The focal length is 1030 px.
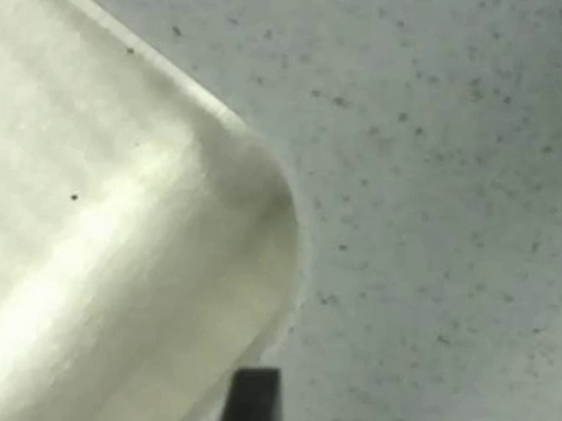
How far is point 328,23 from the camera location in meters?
0.228

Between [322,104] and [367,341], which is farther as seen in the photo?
[367,341]

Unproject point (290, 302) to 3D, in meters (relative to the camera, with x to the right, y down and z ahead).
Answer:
(0.002, 0.023, 0.256)

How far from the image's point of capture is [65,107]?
38.2cm

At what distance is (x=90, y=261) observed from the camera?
0.404 m

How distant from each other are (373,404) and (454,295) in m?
0.037

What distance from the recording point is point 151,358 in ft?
1.343

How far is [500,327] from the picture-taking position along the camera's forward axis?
265 mm

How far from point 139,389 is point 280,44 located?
22.2cm

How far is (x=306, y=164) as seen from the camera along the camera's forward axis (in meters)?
0.240

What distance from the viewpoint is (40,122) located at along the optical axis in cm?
38.5

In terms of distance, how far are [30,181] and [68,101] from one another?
0.115ft

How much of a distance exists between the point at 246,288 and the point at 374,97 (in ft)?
0.549

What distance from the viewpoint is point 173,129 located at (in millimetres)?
383

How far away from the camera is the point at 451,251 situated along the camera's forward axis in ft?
0.834

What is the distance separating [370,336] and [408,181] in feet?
0.140

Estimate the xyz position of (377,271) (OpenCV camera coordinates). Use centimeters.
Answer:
(2.4, 1.5, 25.4)

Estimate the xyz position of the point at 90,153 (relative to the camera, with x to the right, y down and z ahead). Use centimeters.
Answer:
(-7.0, -2.1, 38.9)
